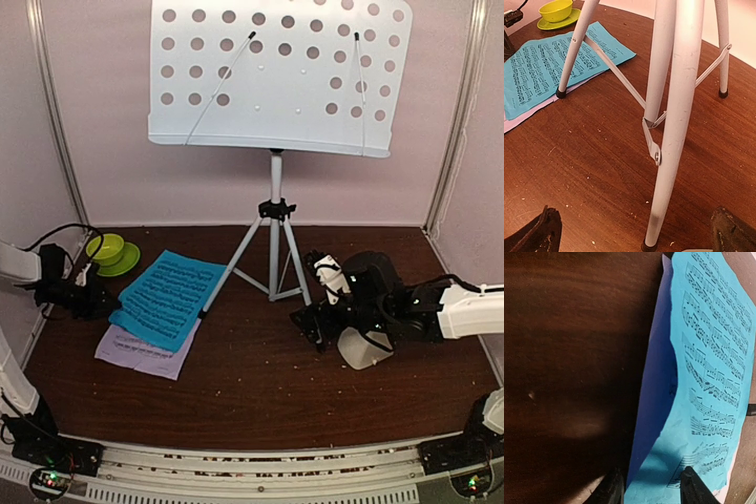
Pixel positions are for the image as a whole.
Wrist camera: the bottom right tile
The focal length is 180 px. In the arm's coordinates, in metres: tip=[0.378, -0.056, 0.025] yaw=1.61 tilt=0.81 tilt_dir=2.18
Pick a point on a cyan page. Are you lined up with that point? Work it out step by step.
Cyan page: pixel (714, 357)
Where the gripper would land, going straight down: (637, 466)
Offset right in the picture ≈ 0.099 m
Offset up in the picture ≈ 0.077 m
Picture right, in the arm's axes = (cos(yaw), sin(yaw)) = (cos(1.61), sin(1.61)) = (-0.039, 0.999)
Picture up, in the arm's axes = (-sin(yaw), cos(yaw)) = (-0.999, -0.039)
Move = offset right × picture right + offset up × picture up = 0.099 × (-0.039, 0.999) + 0.077 × (-0.999, -0.039) = (-0.081, 0.096) m
Target = tip + move = (0.378, -0.056) + (-0.081, 0.096) = (0.297, 0.040) m
Length of the move = √((-0.081)² + 0.096²) = 0.126 m
Lined up (within 0.02 m)? 0.126 ≥ 0.02, so no
